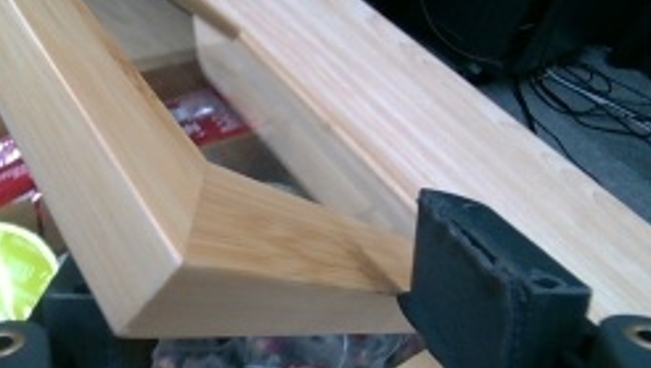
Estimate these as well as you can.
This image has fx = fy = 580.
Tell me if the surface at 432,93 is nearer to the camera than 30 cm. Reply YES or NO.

NO

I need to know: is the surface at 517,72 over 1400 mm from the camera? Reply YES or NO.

YES

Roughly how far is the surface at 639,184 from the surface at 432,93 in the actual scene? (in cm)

137.1 cm

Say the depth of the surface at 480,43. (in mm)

Its depth is about 1703 mm.

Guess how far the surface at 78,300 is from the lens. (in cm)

About 6.7 cm.

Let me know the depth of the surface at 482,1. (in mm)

The depth is 1631 mm.

